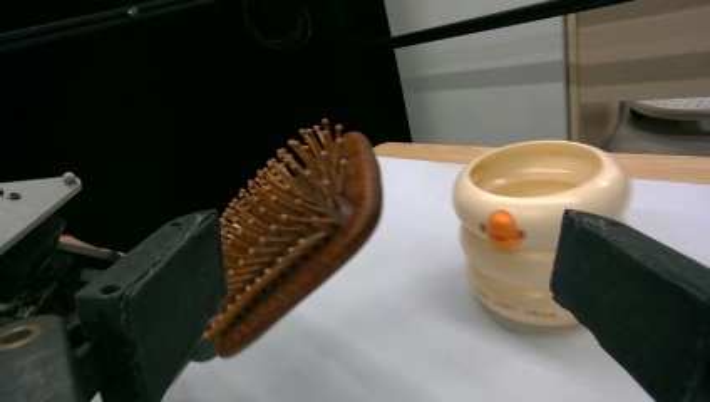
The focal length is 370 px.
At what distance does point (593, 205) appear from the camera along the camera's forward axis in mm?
194

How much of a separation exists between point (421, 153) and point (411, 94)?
1.197m

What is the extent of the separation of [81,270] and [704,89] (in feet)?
4.972

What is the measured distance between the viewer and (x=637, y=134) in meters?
1.602

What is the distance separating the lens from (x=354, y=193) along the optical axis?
0.152 meters

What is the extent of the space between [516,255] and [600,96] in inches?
52.71

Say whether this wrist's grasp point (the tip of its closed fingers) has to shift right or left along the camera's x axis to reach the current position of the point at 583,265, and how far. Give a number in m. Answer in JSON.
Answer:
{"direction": "right", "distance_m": 0.044}

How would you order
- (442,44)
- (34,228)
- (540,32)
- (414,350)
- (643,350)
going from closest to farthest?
(643,350) < (34,228) < (414,350) < (540,32) < (442,44)

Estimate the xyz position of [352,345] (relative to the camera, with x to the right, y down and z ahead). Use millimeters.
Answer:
(-1, 110, 275)

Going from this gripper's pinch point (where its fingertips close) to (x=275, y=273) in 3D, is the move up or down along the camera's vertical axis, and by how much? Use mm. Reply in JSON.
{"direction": "down", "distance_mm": 25}

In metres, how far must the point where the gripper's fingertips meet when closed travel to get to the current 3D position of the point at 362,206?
0.033

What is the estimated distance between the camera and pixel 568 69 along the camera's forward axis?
1.251m

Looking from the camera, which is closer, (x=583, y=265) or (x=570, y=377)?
(x=583, y=265)

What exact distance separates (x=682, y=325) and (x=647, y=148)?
6.066ft

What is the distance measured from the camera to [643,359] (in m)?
0.070

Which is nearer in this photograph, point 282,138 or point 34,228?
point 34,228

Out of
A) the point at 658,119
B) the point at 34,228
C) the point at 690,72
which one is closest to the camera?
the point at 34,228

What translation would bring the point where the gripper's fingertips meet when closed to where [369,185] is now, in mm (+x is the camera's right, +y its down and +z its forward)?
(-3, -13, 38)

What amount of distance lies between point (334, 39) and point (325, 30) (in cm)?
5.0

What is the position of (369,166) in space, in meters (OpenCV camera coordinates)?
(0.007, -0.015, 0.159)

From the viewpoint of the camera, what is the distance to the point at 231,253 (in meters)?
0.177

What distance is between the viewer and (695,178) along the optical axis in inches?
14.02

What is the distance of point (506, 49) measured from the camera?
134.0 centimetres

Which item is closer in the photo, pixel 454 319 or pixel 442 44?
pixel 454 319

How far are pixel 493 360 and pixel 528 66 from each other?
1.354 m

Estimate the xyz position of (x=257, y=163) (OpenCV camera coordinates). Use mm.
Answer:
(-390, -150, 1466)

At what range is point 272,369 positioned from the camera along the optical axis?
0.909 ft
